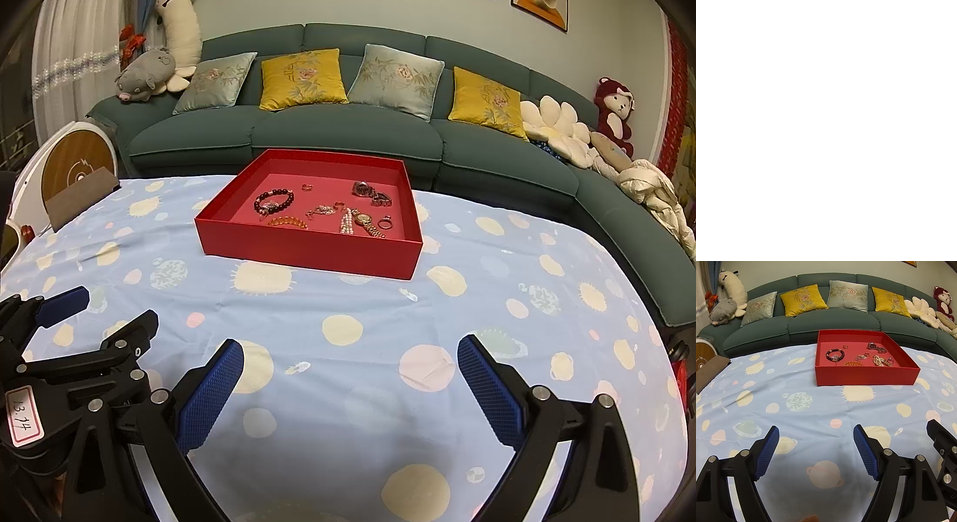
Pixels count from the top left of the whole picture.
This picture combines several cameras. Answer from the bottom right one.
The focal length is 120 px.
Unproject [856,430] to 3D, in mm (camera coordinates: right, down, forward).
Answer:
(28, 34, 106)

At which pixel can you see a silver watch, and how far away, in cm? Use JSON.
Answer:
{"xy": [876, 347], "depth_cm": 37.8}

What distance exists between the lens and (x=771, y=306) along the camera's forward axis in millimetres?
992

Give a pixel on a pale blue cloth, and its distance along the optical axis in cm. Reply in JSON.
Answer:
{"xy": [796, 417], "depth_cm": 20.9}

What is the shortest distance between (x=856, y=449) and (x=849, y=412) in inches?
2.69

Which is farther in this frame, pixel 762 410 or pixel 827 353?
pixel 827 353

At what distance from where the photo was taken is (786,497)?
112 millimetres

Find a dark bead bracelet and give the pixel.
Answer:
[834,355]

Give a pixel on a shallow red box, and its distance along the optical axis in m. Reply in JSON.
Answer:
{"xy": [864, 377], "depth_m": 0.244}

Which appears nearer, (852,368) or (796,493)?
(796,493)

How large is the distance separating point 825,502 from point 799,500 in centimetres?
3.4

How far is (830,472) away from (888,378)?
212mm

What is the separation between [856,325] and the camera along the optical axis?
2.643ft

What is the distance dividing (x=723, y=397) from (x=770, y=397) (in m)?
0.154

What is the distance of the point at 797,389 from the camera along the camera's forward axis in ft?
0.858

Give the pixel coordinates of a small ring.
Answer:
(845,347)

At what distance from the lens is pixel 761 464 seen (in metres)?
0.062

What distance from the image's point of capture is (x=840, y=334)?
1.326ft

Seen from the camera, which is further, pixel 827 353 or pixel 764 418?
pixel 827 353

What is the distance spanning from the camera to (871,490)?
0.385 ft

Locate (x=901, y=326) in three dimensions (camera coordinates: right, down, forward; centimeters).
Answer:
(62.1, -53.1, 78.5)

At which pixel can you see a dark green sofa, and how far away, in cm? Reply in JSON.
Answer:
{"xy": [832, 321], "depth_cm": 80.9}

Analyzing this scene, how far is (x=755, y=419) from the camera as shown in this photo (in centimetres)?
20.6
